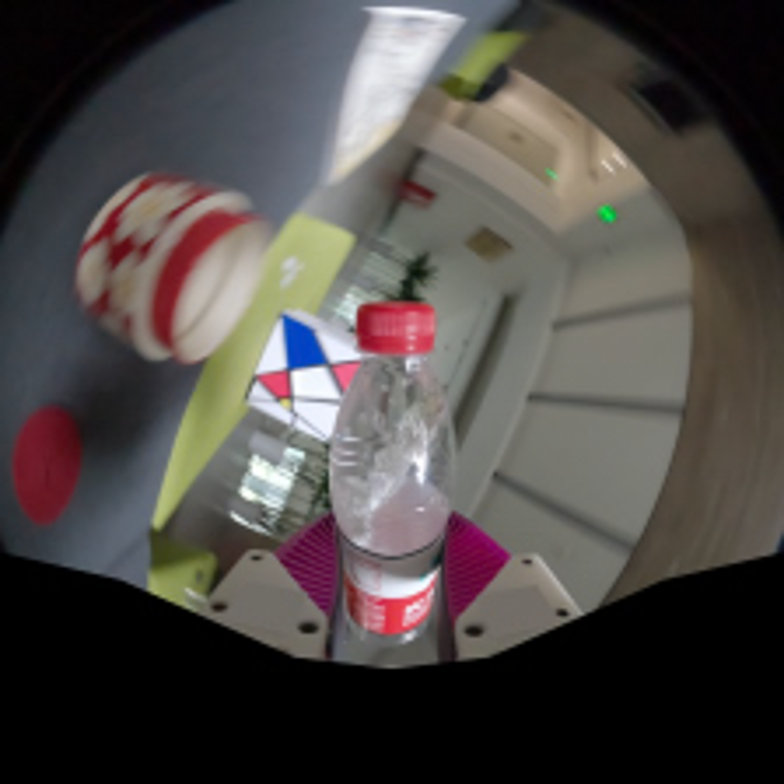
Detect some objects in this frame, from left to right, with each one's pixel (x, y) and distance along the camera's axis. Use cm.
- colorful geometric panel: [278, 383]; 60.5 cm
- colorful geometric panel: [302, 348]; 59.6 cm
- colorful geometric panel: [316, 383]; 61.3 cm
- colorful geometric panel: [344, 372]; 61.5 cm
- green plant: [418, 274]; 574.7 cm

